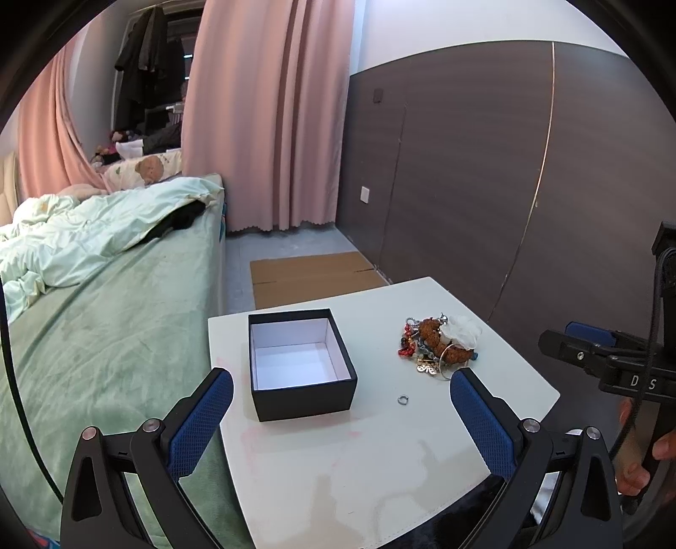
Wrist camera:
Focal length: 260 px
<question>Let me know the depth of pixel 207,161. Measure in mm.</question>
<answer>approximately 1318 mm</answer>
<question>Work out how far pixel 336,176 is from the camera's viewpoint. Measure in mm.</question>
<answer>approximately 1656 mm</answer>
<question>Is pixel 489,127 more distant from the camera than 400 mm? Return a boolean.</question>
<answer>true</answer>
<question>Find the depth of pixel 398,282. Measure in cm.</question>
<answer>approximately 126.7 cm</answer>
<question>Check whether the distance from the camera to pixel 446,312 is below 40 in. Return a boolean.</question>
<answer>true</answer>
